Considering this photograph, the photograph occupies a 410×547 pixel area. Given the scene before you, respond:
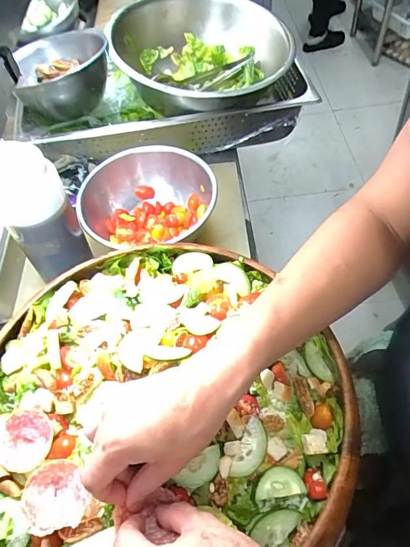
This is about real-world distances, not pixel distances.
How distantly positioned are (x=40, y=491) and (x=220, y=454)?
0.159 meters

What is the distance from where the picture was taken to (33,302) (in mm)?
450

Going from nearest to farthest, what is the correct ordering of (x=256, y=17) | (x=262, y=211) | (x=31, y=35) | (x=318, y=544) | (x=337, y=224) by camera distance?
(x=318, y=544)
(x=337, y=224)
(x=256, y=17)
(x=31, y=35)
(x=262, y=211)

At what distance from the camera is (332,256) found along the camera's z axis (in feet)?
1.197

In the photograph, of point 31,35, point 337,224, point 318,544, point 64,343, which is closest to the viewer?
point 318,544

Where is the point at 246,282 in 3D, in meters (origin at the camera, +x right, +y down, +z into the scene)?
(0.047, 0.010, 0.458)

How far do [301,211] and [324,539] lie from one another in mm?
1609

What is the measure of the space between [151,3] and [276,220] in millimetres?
1115

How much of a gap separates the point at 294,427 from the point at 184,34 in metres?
0.795

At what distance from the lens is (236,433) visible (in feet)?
1.162

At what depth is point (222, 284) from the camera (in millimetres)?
447

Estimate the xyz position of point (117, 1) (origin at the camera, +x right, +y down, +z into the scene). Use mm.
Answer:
(-240, -747, 1114)

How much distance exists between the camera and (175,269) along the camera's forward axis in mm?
477

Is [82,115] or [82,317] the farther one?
[82,115]

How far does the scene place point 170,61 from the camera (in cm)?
83.7

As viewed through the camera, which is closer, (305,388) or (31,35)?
(305,388)

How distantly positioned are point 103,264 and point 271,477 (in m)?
0.295

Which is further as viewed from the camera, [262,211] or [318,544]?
[262,211]

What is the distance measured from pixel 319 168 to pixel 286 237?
0.460 meters

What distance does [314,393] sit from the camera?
386 millimetres

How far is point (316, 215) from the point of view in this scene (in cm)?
180.3

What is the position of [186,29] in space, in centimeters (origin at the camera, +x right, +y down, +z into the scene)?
(-3.8, -50.2, 83.2)

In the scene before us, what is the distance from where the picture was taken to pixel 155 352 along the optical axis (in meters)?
0.402
